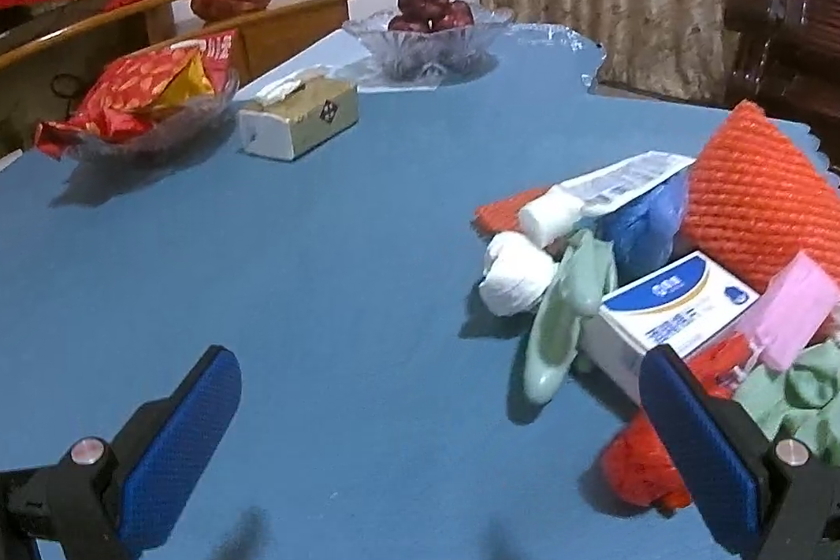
Lengthwise, the tissue box at (321, 108) comes in at around 144 mm.
